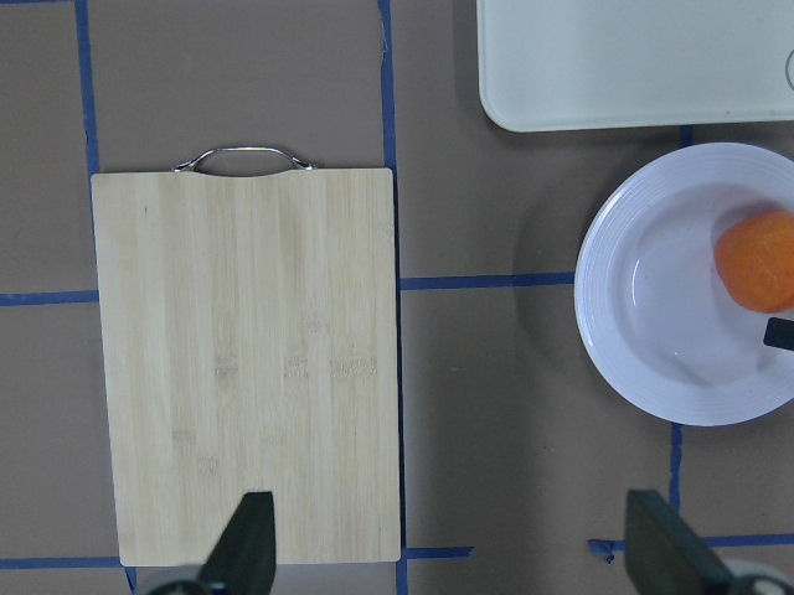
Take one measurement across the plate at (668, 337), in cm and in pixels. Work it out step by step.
True size ≈ 21.7 cm
Edge pixels: (684, 149), (684, 423)
Size in pixels = 423 - 149 = 274 px
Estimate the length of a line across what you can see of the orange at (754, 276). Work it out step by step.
True size ≈ 7.1 cm
Edge pixels: (754, 217), (754, 310)
Size in pixels = 310 - 217 = 93 px
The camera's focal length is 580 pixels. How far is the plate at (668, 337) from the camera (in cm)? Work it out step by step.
Distance = focal length × true size / size in pixels = 580 × 21.7 / 274 = 45.9 cm
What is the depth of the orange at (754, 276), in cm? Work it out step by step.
Distance = focal length × true size / size in pixels = 580 × 7.1 / 93 = 44.3 cm
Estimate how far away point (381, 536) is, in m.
0.493
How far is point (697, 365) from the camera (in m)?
0.475
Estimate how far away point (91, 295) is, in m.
0.476
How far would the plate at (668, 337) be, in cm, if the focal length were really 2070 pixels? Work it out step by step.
Distance = focal length × true size / size in pixels = 2070 × 21.7 / 274 = 163.9 cm
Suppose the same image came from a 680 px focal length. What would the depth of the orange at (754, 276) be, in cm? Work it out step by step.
Distance = focal length × true size / size in pixels = 680 × 7.1 / 93 = 51.9 cm
